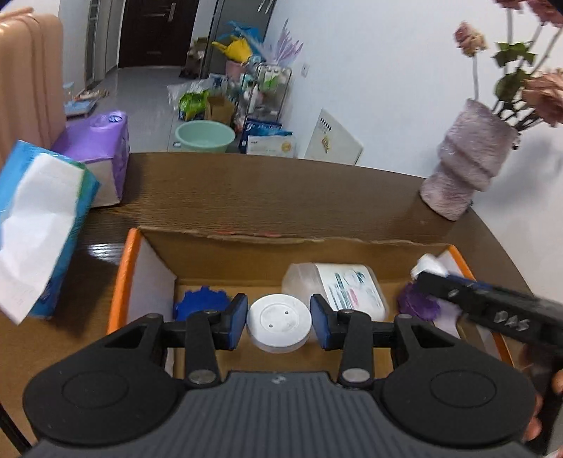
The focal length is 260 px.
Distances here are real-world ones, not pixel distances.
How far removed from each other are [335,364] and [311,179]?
283 millimetres

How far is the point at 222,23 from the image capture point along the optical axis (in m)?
1.883

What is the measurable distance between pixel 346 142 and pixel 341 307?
1051 mm

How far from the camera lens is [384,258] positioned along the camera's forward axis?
0.251 m

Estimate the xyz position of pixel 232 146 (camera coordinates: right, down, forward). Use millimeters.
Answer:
(-326, -600, 1702)

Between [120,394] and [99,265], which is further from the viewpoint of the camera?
[99,265]

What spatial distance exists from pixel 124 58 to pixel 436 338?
15.474ft

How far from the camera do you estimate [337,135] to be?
1158mm

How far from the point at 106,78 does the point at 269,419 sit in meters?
4.193

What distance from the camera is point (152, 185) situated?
302mm

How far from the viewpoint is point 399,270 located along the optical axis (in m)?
0.277

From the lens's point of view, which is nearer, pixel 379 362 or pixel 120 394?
pixel 120 394

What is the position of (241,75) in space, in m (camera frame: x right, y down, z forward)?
(-0.315, -1.295, 1.843)

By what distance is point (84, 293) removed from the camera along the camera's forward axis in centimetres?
18.3

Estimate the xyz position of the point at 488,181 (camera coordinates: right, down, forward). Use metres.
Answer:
(0.391, -0.101, 0.374)

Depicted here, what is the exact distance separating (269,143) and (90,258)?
1.431 metres

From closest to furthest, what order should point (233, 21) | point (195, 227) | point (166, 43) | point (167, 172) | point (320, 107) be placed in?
1. point (195, 227)
2. point (167, 172)
3. point (320, 107)
4. point (233, 21)
5. point (166, 43)

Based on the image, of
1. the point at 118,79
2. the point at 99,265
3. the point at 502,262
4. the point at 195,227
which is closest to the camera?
the point at 99,265

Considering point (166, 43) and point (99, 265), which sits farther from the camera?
point (166, 43)

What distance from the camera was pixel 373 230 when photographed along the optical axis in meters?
0.358

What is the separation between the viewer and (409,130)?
30.87 inches

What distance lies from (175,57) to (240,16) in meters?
1.994

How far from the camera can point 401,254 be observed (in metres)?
0.255
